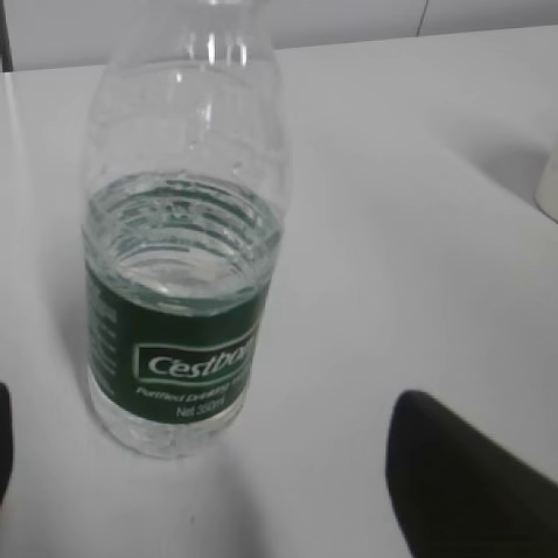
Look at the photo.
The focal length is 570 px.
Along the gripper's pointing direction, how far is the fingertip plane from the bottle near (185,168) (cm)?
~25.3cm
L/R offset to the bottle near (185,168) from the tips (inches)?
left 0.4in
